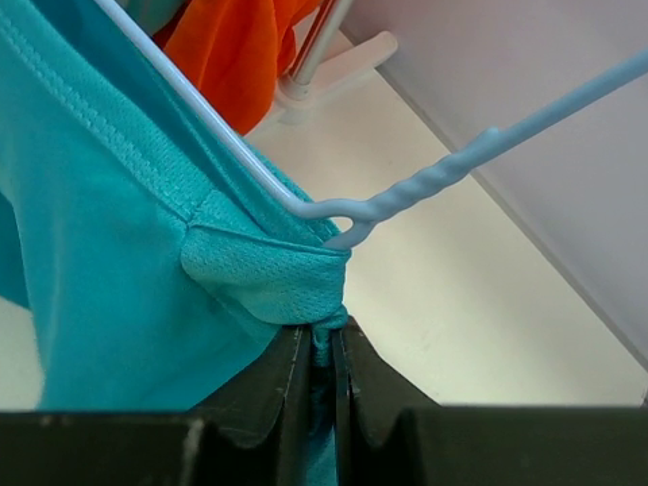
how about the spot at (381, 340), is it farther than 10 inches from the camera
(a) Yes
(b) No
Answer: a
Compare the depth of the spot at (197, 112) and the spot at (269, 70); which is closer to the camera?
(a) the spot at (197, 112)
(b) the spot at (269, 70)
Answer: a
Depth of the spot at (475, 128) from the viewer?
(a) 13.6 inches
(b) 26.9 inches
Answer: b
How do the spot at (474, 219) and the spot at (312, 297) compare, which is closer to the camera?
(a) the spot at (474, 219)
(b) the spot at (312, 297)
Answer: b
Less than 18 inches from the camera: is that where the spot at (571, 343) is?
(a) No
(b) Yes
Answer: a
